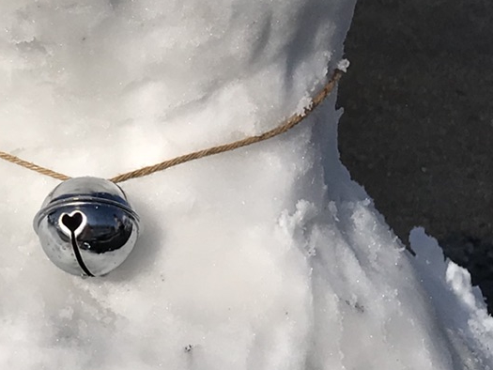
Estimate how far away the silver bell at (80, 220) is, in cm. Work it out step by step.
Endpoints: (33, 226), (139, 227)
Real size: about 11.6 cm
Size in the image = sqrt((139 - 33)^2 + (227 - 226)^2) = 106 px
Focal length: about 1390 px
Depth = focal length * real size / size in the image = 1390 * 11.6 / 106 = 152.1 cm
